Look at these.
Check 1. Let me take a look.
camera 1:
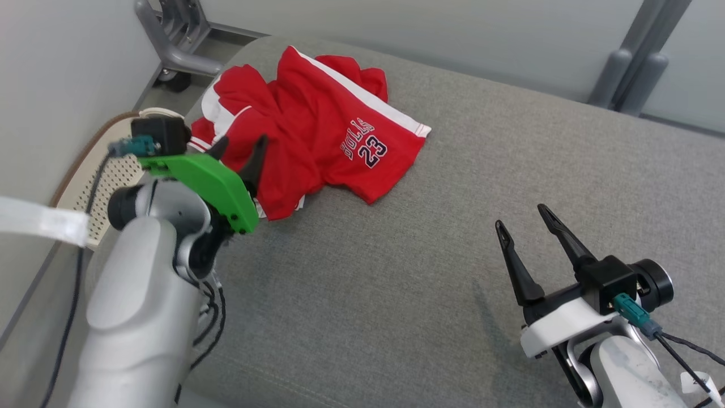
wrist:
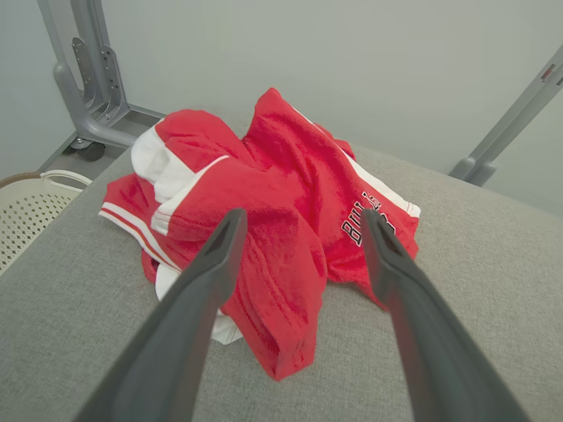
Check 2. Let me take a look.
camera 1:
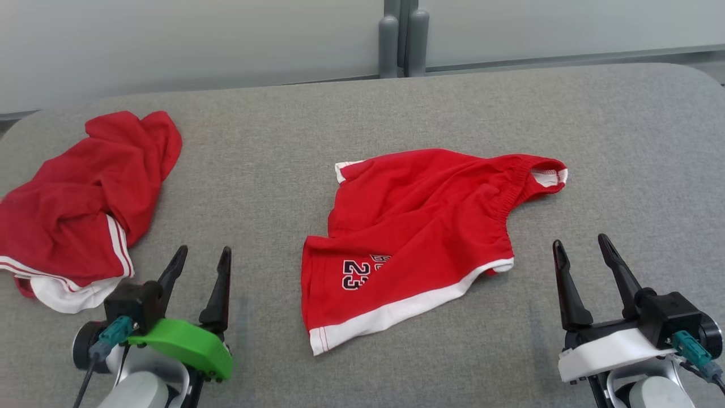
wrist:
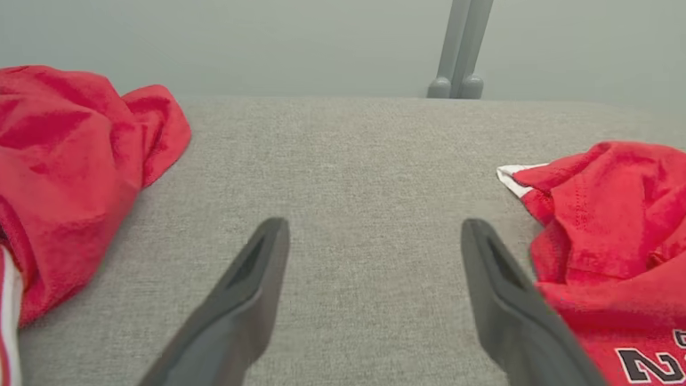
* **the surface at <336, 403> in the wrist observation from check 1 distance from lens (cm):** 20.5
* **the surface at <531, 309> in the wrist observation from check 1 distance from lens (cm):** 27.5
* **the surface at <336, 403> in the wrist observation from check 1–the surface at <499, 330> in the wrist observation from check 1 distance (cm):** 17.4
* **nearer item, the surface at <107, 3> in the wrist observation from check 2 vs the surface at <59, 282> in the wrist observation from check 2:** surface at <59, 282> in the wrist observation from check 2
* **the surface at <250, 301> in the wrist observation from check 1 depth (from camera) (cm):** 17.5
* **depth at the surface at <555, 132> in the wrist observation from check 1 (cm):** 57.2
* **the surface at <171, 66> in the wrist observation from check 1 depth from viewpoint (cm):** 67.9
